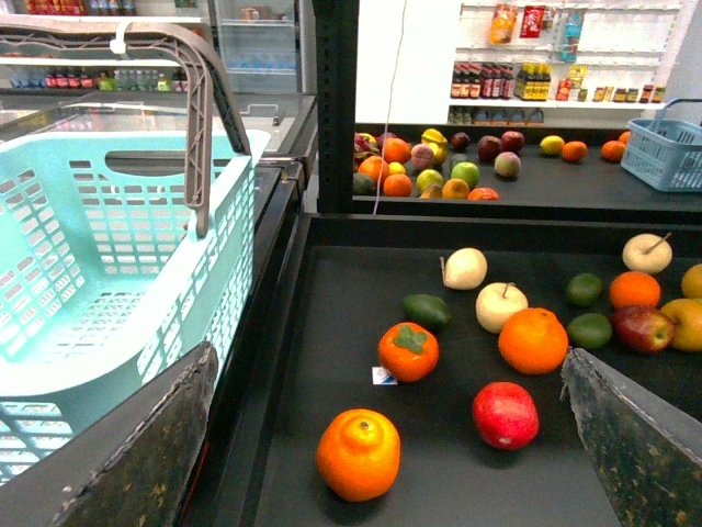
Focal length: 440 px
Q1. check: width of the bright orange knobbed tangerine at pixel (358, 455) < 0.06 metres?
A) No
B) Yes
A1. A

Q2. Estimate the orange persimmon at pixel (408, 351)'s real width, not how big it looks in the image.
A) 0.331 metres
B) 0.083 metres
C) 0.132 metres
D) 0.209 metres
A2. B

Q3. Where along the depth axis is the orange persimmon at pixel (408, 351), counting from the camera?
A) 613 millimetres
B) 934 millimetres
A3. A

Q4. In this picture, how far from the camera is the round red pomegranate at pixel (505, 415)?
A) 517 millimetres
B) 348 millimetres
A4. A

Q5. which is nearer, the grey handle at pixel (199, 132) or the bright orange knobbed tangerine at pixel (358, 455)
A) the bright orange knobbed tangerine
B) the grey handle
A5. B

